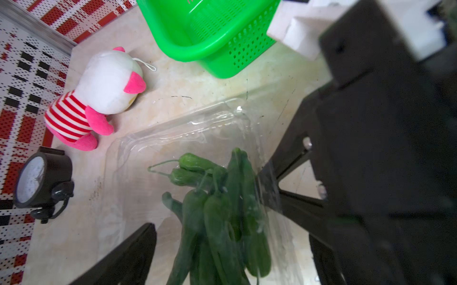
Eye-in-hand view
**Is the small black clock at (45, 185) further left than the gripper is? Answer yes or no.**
Yes.

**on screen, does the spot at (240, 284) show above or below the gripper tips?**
The spot at (240, 284) appears below the gripper tips in the picture.

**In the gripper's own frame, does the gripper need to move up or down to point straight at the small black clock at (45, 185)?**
Move down.

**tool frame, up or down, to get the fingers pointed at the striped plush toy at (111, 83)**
It's up in the gripper's frame.

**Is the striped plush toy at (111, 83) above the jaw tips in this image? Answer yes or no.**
Yes.

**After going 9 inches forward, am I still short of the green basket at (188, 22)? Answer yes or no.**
Yes.

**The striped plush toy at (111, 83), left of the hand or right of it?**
Left, no doubt.

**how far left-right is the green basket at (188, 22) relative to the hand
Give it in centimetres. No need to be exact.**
Just about 9 centimetres to the left.

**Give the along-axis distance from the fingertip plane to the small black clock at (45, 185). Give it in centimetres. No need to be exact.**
18 centimetres forward.

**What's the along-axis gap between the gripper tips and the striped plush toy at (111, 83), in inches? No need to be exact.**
About 9 inches, forward only.

